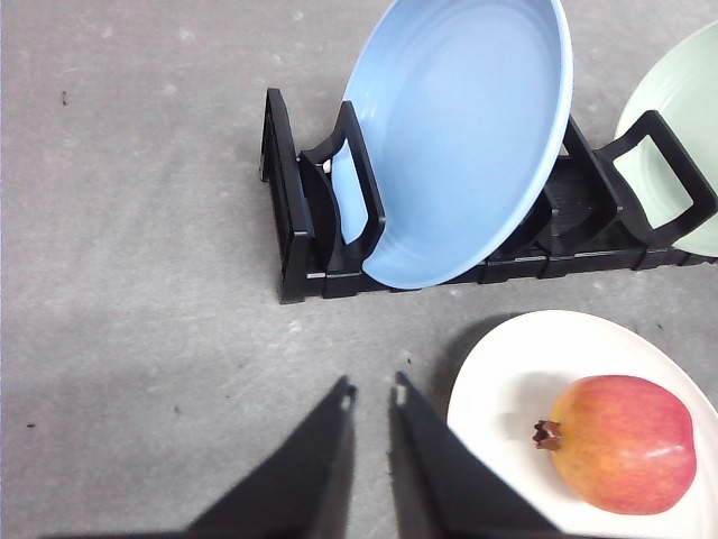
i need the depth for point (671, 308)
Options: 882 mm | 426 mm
426 mm
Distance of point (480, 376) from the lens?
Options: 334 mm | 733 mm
334 mm
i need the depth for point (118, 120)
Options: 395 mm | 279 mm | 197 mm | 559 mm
395 mm
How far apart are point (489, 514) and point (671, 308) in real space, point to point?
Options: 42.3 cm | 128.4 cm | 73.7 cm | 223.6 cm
42.3 cm
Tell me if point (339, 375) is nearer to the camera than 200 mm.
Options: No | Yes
No
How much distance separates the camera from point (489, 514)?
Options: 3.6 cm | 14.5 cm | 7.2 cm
7.2 cm
